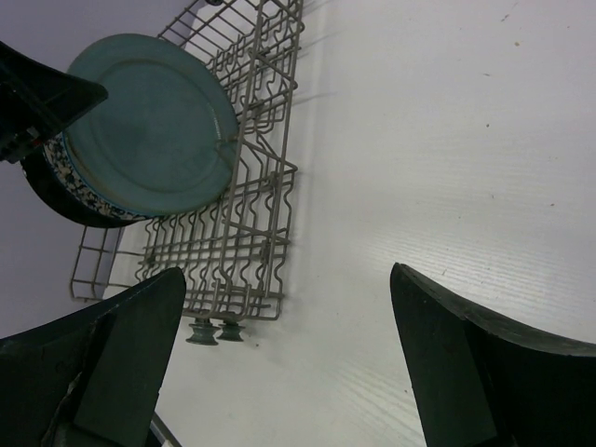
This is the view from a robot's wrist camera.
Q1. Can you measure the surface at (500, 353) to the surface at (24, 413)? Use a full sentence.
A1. The direct distance between the surface at (500, 353) and the surface at (24, 413) works out to 0.086 m.

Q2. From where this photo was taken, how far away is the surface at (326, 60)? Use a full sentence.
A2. The surface at (326, 60) sits 0.439 m from the camera.

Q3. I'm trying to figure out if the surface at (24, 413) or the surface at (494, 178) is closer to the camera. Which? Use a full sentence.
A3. In the comparison between the surface at (24, 413) and the surface at (494, 178), the closer to the camera is the surface at (24, 413).

